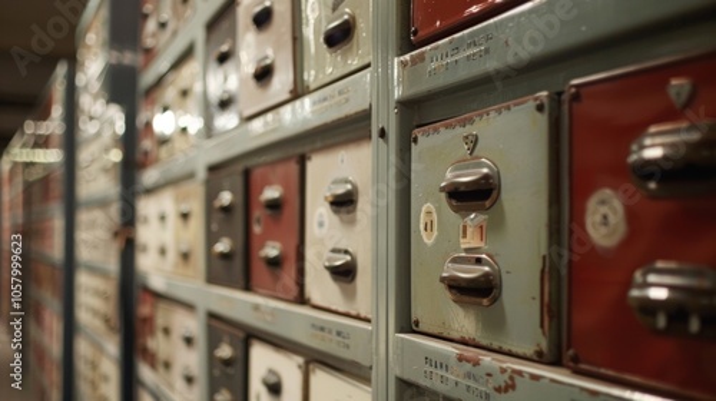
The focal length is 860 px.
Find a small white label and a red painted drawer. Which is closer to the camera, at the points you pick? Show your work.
Small white label: at (606, 218), depth ≈ 91.1 cm
Red painted drawer: at (275, 229), depth ≈ 163.2 cm
Depths: 91.1 < 163.2
Answer: small white label
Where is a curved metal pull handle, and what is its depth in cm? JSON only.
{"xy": [471, 279], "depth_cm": 104.5}
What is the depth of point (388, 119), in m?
1.215
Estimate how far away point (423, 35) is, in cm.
116.2
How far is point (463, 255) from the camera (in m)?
1.079
